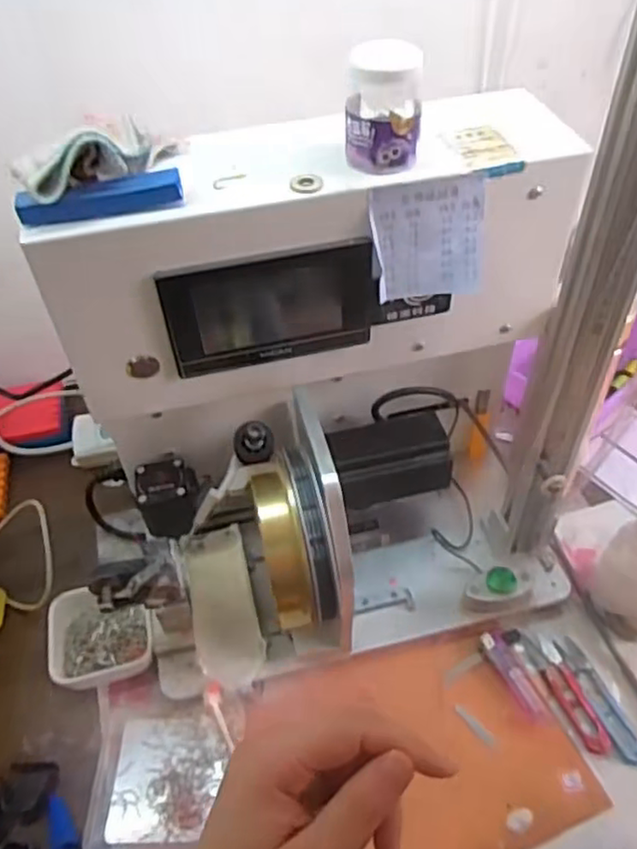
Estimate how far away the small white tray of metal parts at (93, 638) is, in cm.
56.6
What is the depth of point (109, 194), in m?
0.38
